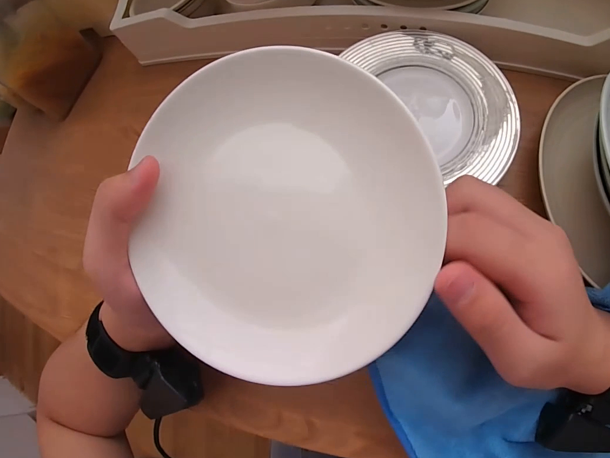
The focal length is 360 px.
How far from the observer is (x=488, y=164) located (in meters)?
0.215

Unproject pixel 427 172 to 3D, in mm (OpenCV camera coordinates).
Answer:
(49, -22, 137)

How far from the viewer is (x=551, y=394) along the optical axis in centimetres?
18.7

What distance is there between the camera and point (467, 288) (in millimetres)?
137

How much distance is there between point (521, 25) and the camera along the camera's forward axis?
0.688ft

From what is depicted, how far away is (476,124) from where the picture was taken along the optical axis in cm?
22.3

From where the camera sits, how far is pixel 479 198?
0.509 feet

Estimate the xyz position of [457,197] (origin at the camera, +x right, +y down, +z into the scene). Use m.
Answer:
(0.070, -0.015, 0.157)

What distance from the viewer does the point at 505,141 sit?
216 millimetres

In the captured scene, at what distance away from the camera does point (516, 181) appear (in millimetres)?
244

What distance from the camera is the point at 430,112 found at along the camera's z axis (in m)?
0.235
